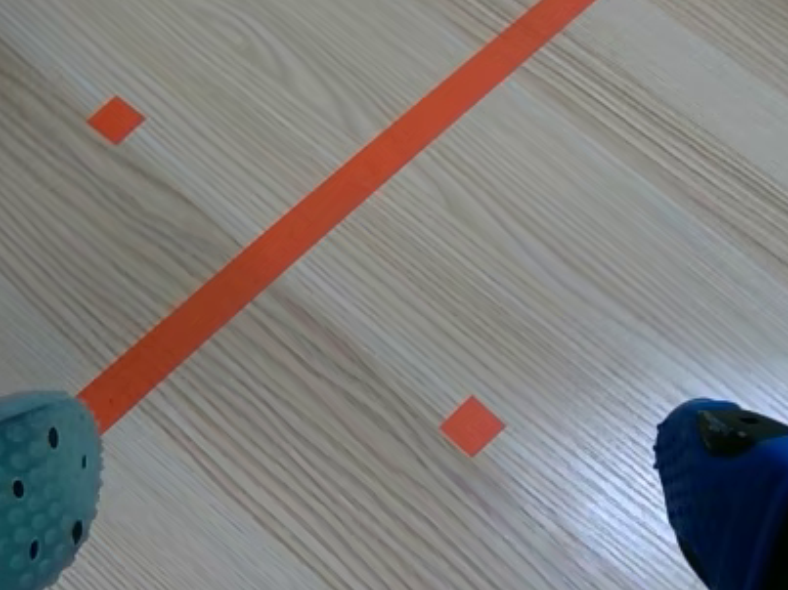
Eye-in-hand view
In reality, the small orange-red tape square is 2.0 centimetres wide.
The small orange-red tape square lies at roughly 31.5 centimetres from the camera.
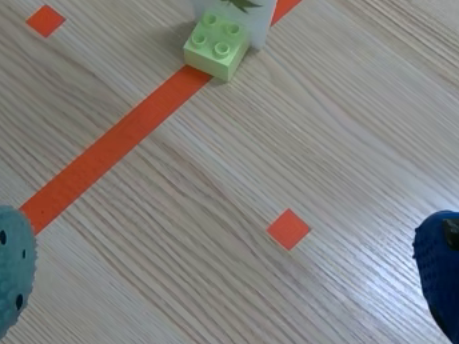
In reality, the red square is 2.0 centimetres wide.
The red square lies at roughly 31.6 centimetres from the camera.
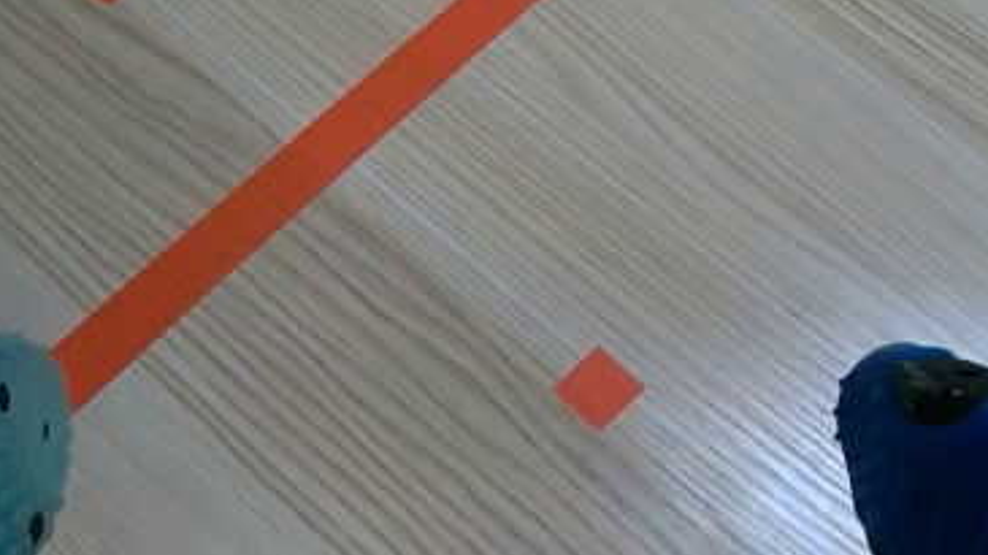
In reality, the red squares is 2.0 centimetres wide.
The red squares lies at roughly 31.5 centimetres from the camera.
